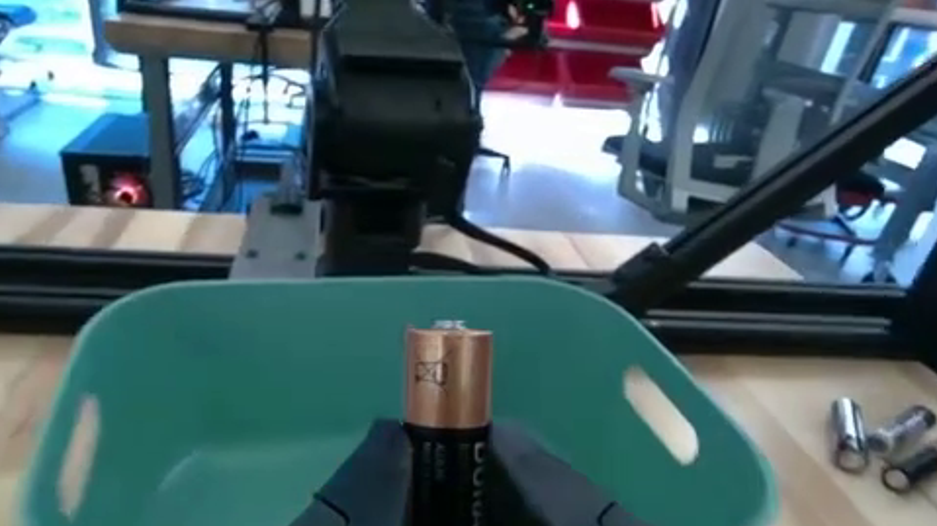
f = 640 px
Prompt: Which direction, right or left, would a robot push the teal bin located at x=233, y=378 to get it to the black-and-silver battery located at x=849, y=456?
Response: right

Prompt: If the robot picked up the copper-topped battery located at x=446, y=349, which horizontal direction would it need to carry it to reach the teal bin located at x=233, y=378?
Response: left

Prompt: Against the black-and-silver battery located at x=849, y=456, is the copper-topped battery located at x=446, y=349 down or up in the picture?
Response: up

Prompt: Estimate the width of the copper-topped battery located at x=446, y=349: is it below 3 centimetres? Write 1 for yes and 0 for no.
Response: 1

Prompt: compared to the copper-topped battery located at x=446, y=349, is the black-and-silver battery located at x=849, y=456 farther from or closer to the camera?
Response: farther

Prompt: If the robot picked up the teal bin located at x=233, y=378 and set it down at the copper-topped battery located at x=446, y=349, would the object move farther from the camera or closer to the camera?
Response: closer

